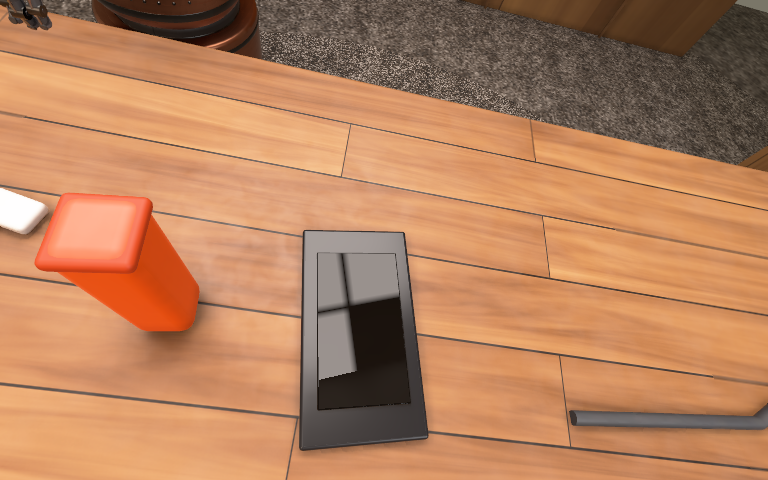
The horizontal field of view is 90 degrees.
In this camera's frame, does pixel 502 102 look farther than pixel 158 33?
Yes

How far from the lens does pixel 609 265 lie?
21.39 inches

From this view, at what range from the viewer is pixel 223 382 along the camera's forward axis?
385 mm

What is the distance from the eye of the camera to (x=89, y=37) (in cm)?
55.5

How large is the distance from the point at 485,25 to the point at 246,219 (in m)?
2.089

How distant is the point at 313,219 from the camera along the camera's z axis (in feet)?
1.602

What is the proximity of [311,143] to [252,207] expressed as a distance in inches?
5.12

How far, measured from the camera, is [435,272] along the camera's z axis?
0.486m

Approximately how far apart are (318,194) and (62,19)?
0.467 meters

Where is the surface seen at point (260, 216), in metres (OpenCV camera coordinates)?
(-0.153, -0.029, 0.476)

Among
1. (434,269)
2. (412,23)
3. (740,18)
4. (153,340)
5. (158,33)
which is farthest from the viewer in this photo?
(740,18)

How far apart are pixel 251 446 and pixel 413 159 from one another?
1.341 ft

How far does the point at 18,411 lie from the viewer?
13.54 inches

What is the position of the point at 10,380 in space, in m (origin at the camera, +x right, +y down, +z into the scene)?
(-0.343, 0.129, 0.353)

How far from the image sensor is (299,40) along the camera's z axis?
174.4cm

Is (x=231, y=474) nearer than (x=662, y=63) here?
Yes

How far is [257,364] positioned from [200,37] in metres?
0.897

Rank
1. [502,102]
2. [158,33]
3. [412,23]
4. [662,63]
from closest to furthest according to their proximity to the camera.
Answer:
[158,33]
[502,102]
[412,23]
[662,63]

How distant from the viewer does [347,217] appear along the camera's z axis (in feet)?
1.637

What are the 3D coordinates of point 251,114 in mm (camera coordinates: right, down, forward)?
(-188, -178, 546)

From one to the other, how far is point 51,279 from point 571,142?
0.734 metres

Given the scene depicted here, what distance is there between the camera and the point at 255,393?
1.266ft

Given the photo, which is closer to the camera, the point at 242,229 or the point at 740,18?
the point at 242,229
